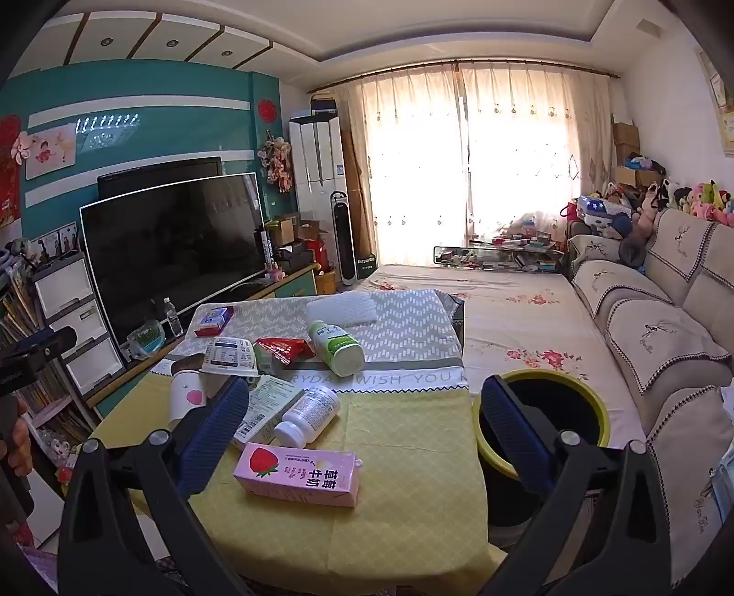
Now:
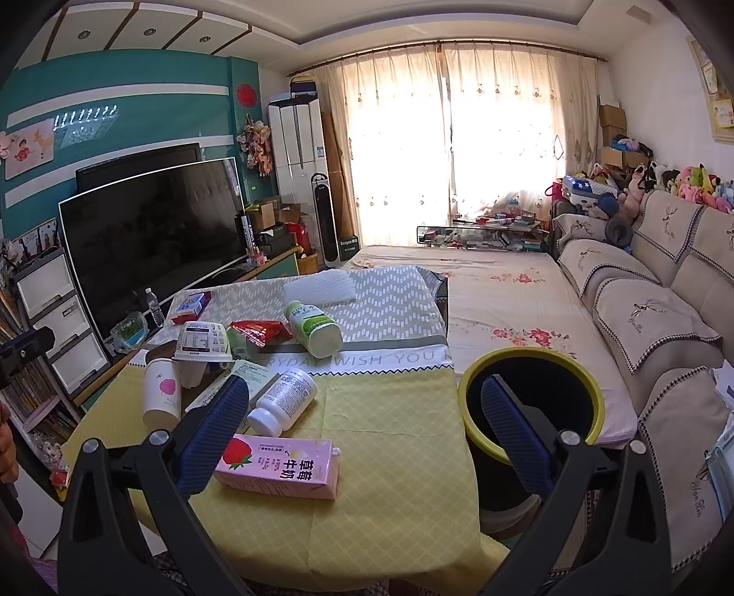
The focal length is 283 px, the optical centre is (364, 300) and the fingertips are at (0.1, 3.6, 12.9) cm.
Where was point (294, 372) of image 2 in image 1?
[319, 389]
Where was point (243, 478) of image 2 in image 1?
[269, 485]
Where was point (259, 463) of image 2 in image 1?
[286, 472]
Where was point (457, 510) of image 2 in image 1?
[468, 518]
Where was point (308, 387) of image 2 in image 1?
[333, 403]
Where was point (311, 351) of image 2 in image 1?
[334, 370]
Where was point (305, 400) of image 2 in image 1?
[329, 415]
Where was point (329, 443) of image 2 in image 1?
[353, 455]
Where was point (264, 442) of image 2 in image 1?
[290, 452]
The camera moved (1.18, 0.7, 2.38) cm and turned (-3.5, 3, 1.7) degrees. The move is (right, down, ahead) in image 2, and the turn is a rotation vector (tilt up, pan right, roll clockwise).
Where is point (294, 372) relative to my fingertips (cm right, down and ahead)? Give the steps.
Match in image 1: (319, 389)
Lens distortion: too large to triangulate
Depth by eye ≈ 31.7 cm
Right of the camera ≈ -8.2 cm
Down from the camera ≈ 8.5 cm
Offset = (right, down, depth) − fingertips = (-8.2, 8.5, 31.7) − (0.1, 3.6, 12.9) = (-8.3, 4.9, 18.8) cm
Would the fingertips close on that exact spot? no
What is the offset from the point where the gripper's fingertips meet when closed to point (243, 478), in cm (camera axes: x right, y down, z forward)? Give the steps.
Match in image 1: (269, 485)
Lens distortion: too large to triangulate
Depth by eye ≈ 20.1 cm
Right of the camera ≈ -10.9 cm
Down from the camera ≈ 16.1 cm
Offset = (right, down, depth) − fingertips = (-10.9, 16.1, 20.1) − (0.1, 3.6, 12.9) = (-11.0, 12.5, 7.2) cm
Would the fingertips close on that exact spot? no
